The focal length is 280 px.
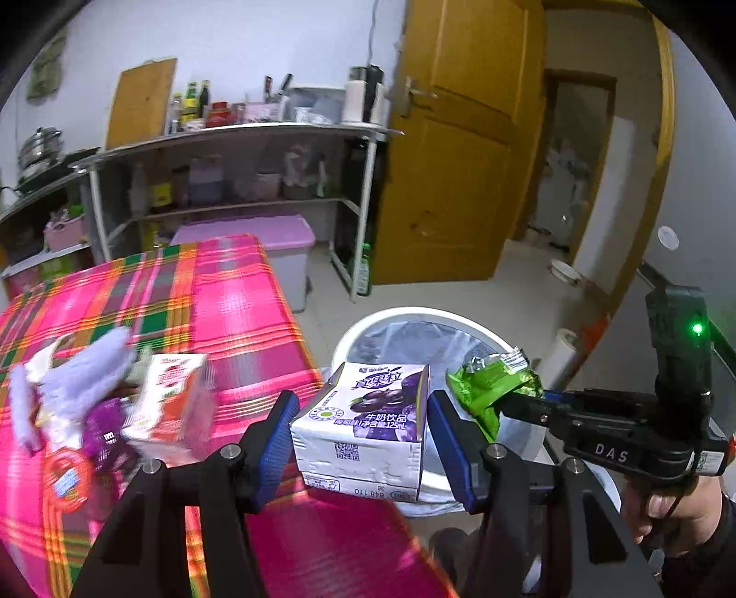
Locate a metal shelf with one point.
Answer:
[239, 128]

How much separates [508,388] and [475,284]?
1.488 metres

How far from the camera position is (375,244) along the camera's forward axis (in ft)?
4.000

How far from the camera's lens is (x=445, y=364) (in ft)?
1.266

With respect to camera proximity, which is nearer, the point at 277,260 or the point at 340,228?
the point at 277,260

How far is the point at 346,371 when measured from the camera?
0.442ft

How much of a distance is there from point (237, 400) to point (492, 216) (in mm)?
1517

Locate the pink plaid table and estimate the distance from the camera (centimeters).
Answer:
(230, 299), 29.5 centimeters

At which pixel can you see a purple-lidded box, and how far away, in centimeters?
(288,232), 96.9 centimeters

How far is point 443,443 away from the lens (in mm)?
90

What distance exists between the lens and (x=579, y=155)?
7.139 feet

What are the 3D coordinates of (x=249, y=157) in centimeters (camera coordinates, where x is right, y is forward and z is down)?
(-53.0, 105.7, -75.1)

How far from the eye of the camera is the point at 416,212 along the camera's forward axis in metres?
1.186

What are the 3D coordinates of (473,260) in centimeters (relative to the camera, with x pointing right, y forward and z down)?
(60.4, 147.1, -34.1)

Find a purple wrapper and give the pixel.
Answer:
[104,437]

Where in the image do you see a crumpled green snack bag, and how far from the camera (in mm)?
[488,387], 184 mm

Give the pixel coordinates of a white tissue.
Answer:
[92,368]

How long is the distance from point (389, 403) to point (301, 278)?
0.948 m

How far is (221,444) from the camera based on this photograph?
16.1cm

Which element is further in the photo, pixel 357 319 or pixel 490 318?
pixel 490 318

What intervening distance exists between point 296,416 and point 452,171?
51.35 inches

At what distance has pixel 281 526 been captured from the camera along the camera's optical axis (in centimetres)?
12.7

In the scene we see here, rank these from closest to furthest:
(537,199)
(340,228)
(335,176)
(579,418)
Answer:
(579,418)
(335,176)
(340,228)
(537,199)
